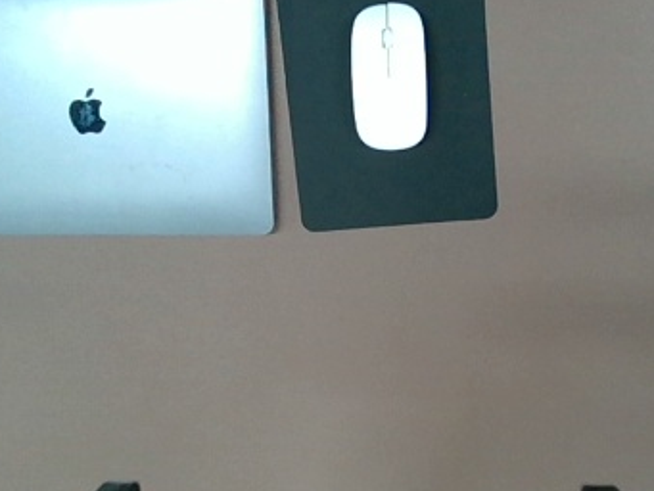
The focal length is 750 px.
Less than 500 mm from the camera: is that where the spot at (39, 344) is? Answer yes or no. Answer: No.
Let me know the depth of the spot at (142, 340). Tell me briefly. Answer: Roughly 668 mm from the viewpoint.
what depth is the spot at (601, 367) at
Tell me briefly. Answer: 616 mm or so.
